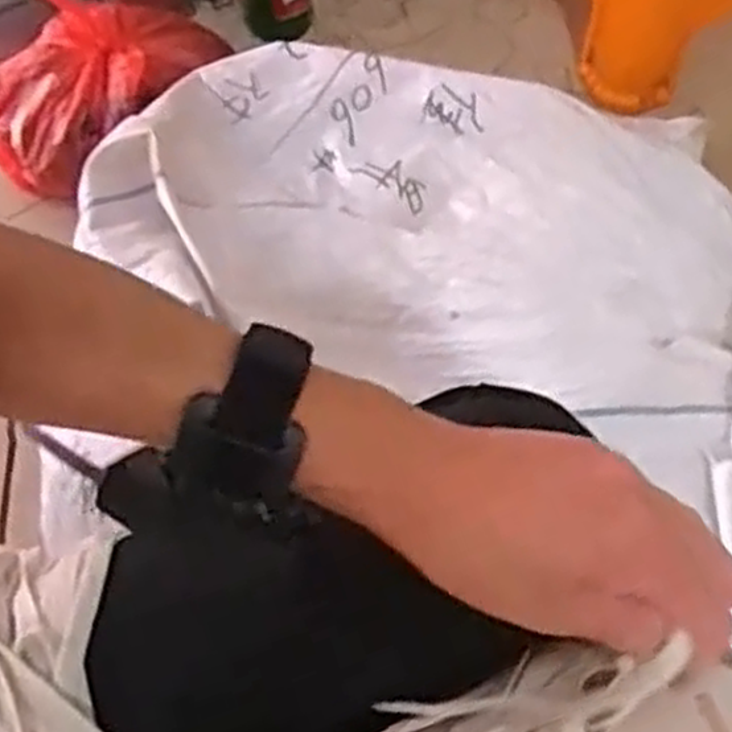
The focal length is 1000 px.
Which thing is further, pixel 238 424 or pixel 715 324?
pixel 715 324

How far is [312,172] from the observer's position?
806mm

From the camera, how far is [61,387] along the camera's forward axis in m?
0.293

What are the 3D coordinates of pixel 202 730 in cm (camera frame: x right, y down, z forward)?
(-5.5, 12.3, 36.9)

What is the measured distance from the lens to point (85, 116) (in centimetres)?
82.6

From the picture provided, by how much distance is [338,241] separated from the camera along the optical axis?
75.8 centimetres

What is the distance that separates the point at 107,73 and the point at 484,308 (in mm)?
374

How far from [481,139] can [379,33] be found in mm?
273

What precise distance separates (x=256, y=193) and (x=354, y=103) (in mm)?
114

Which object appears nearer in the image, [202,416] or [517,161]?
[202,416]

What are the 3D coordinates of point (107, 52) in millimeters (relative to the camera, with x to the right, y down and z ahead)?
(-217, -264, 832)

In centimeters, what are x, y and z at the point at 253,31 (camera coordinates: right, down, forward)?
(-11.2, -33.3, 97.2)

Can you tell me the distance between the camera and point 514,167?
79.9 centimetres

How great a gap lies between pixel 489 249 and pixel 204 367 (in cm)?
49.4

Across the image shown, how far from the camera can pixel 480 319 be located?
74.7 cm

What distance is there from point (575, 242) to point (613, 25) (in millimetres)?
301

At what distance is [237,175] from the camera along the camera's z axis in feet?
2.610

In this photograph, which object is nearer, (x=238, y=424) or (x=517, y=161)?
(x=238, y=424)

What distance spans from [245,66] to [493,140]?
0.702ft

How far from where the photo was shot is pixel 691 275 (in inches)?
30.42

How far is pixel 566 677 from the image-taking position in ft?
1.148
